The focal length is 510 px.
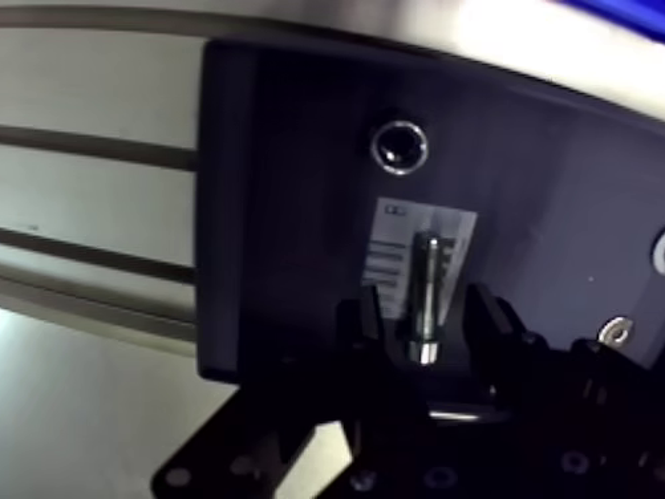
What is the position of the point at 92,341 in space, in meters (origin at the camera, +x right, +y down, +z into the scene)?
(-0.109, 0.042, 0.211)

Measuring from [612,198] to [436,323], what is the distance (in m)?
0.08

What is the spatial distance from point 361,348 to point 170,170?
101mm

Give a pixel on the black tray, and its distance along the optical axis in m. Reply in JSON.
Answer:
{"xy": [276, 199], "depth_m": 0.177}

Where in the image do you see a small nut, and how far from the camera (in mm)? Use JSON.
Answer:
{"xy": [617, 331], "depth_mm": 197}

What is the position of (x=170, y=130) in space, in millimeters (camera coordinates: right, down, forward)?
(-58, -43, 174)

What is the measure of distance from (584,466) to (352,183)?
0.12 m

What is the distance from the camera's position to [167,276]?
206 mm

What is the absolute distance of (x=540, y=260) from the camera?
183 millimetres

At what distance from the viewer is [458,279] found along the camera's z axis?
7.42 inches

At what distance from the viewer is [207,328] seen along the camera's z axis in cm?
17.6

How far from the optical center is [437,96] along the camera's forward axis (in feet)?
0.52

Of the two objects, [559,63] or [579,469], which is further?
[559,63]

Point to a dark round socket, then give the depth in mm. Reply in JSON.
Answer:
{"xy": [400, 145], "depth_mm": 158}

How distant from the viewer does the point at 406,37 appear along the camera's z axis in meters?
0.15

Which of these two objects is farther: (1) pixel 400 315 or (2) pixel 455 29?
(1) pixel 400 315

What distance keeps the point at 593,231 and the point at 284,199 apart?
11.6cm

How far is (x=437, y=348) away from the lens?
0.19m

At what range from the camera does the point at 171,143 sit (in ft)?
0.58

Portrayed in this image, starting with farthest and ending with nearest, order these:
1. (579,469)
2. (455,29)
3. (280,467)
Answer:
(455,29)
(280,467)
(579,469)
